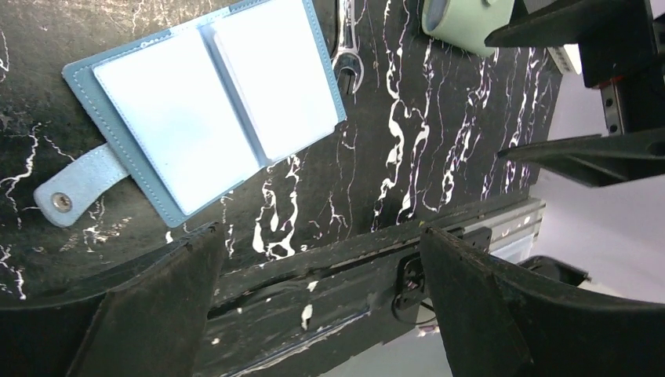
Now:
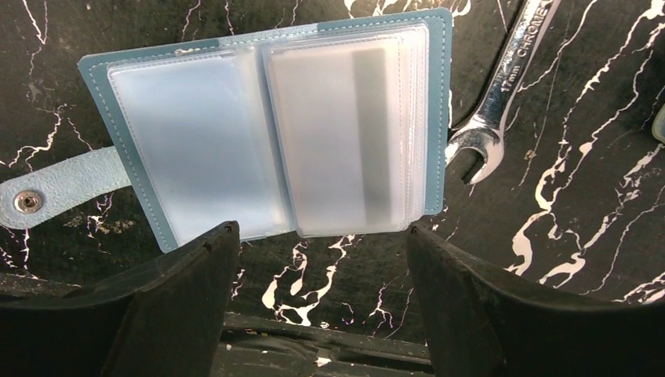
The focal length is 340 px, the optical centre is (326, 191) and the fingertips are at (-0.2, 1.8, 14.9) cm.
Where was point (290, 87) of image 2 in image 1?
[231, 54]
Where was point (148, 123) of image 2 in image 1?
[137, 108]
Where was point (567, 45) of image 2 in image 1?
out of view
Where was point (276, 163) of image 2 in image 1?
[236, 116]
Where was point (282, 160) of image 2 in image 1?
[240, 110]
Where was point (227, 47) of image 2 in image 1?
[176, 34]
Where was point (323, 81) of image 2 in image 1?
[252, 45]
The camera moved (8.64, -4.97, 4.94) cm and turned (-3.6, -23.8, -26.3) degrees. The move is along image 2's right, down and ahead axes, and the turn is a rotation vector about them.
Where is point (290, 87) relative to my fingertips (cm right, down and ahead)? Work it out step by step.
Match in image 1: (231, 54)
Lens distortion: small
Without the rotation = (231, 54) rotated by (3.6, 23.8, 26.3) degrees = (448, 31)
Disparity in x = 448 - 290 = 158 px
Pixels from centre = 448 - 326 = 122 px
Depth = (focal length × move right - pixels from centre × move ahead) / disparity = (340 × 8.64 - 122 × 4.94) / 158 = (2937.6 - 602.68) / 158 = 2334.92 / 158 = 14.8 cm
Right of the camera = (x - centre x) × depth / focal length = (290 - 326) × 14.8 / 340 = -1.6 cm
Down from the camera = (y - centre y) × depth / focal length = (87 - 191) × 14.8 / 340 = -4.5 cm
Offset = (right, down, depth) - fingertips = (-1.6, -4.5, 14.8) - (-0.2, 1.8, 14.9) = (-1.4, -6.3, -0.1) cm
Would closing now pinch that exact spot? no
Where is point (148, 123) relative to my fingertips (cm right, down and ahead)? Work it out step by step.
Match in image 1: (137, 108)
Lens distortion: small
Without the rotation = (137, 108) rotated by (3.6, 23.8, 26.3) degrees = (342, 56)
Disparity in x = 342 - 148 = 194 px
Pixels from centre = 342 - 326 = 16 px
Depth = (focal length × move right - pixels from centre × move ahead) / disparity = (340 × 8.64 - 16 × 4.94) / 194 = (2937.6 - 79.04) / 194 = 2858.56 / 194 = 14.7 cm
Right of the camera = (x - centre x) × depth / focal length = (148 - 326) × 14.7 / 340 = -7.7 cm
Down from the camera = (y - centre y) × depth / focal length = (123 - 191) × 14.7 / 340 = -2.9 cm
Offset = (right, down, depth) - fingertips = (-7.7, -2.9, 14.7) - (-0.2, 1.8, 14.9) = (-7.5, -4.7, -0.2) cm
Would closing now pinch that exact spot? no
